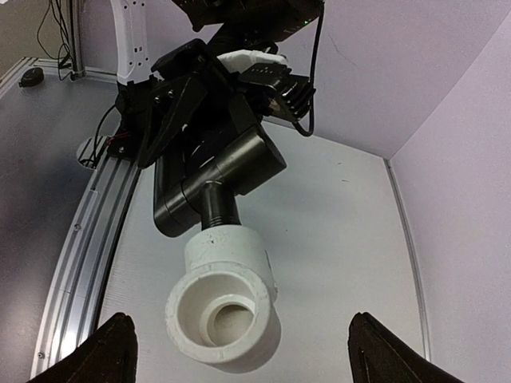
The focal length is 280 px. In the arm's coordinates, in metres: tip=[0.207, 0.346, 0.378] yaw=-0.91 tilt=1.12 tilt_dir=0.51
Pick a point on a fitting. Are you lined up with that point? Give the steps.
Fitting: at (223, 299)
Going straight down, the gripper lands at: (255, 329)
Offset right in the image ~ -0.014 m
Offset up in the image ~ 0.010 m
Image right, in the arm's axes = (cos(yaw), sin(yaw)) = (cos(-0.91), sin(-0.91)) = (0.614, -0.790)
Image up, in the arm's axes = (-sin(yaw), cos(yaw)) = (0.790, 0.614)
Move = offset right * image right + offset up * image up = -0.014 * (0.614, -0.790) + 0.010 * (0.790, 0.614) = (-0.001, 0.017) m
New position = tip + move = (0.207, 0.346) + (-0.001, 0.017) = (0.206, 0.363) m
Length of the move = sqrt((-0.001)**2 + 0.017**2) = 0.017 m
Lined up (within 0.02 m)? 0.017 < 0.02, so yes
